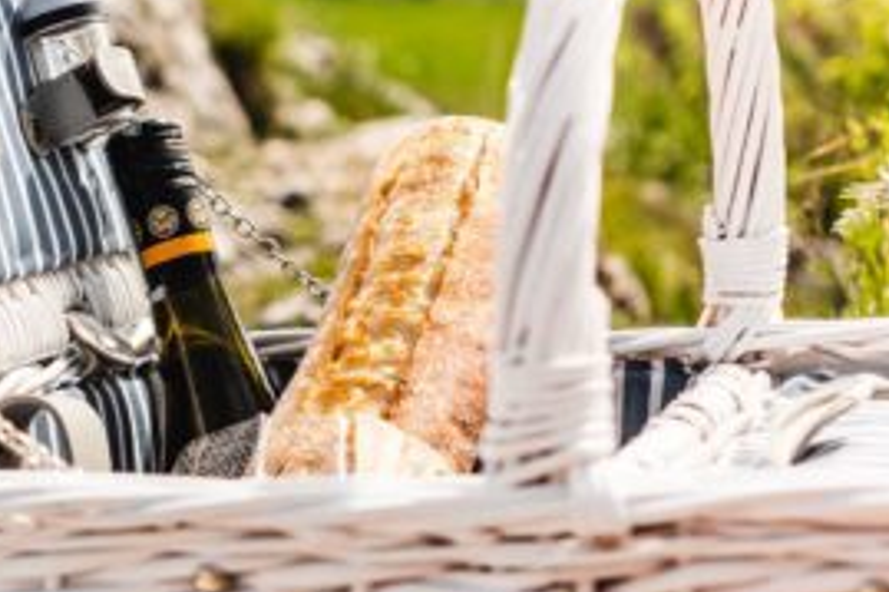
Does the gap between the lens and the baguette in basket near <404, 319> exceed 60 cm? yes
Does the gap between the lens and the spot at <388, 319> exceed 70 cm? yes
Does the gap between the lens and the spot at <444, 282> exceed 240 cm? no
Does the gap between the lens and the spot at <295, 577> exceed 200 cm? no
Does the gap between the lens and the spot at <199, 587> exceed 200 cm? no
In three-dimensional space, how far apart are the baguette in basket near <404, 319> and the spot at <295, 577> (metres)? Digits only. 0.30
